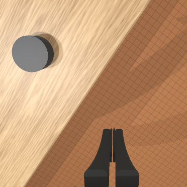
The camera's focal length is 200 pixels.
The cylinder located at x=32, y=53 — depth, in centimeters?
24.6 centimeters

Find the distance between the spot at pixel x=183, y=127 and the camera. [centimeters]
122.3 centimeters

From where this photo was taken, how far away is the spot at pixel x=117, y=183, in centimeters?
9.7 centimeters

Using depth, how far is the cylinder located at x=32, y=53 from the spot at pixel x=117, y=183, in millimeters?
193 millimeters

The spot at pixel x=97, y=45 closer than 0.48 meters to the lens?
yep

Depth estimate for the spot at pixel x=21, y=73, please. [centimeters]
27.9 centimeters

